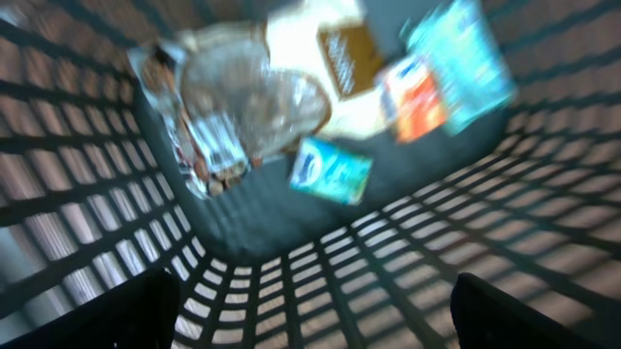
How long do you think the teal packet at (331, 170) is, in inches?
3.0

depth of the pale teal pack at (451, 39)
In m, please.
0.311

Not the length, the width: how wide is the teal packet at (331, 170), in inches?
2.0

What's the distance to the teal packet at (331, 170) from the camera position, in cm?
31.1

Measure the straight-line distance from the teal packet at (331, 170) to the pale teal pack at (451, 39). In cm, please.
17.7

